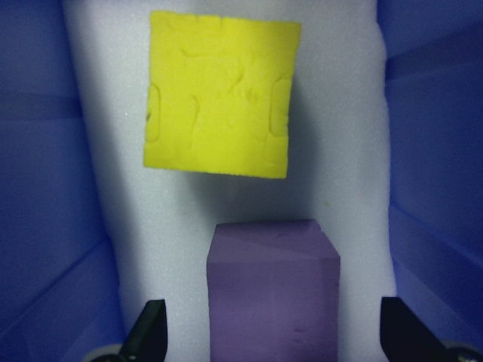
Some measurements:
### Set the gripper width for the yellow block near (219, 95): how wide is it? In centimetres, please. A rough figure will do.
roughly 5 cm

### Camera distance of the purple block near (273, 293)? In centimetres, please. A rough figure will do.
That's 15 cm.

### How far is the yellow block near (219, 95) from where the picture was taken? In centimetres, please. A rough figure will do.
13 cm.

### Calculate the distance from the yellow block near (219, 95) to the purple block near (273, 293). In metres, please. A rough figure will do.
Looks like 0.09 m.

